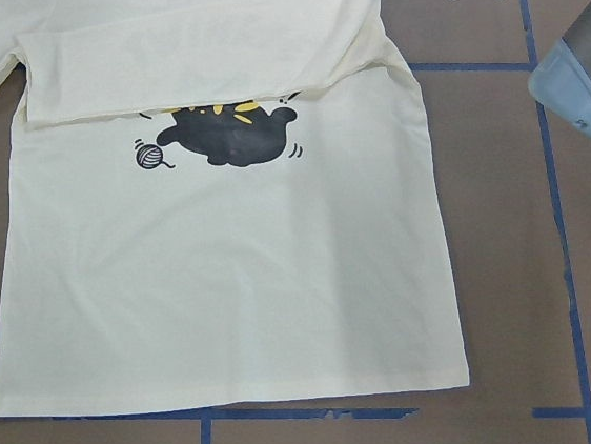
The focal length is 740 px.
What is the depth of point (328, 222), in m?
0.828
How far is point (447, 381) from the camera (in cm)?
76.7
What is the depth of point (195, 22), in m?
0.917
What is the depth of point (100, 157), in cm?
85.6
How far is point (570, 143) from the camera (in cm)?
86.5
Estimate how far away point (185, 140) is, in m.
0.861
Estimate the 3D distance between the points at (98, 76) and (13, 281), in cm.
26.1
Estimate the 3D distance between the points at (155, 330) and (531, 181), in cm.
46.3
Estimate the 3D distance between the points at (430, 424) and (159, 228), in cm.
35.2
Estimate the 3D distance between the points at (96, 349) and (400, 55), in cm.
48.9
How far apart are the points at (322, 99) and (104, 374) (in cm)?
39.9
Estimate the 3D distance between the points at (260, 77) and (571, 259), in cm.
40.9
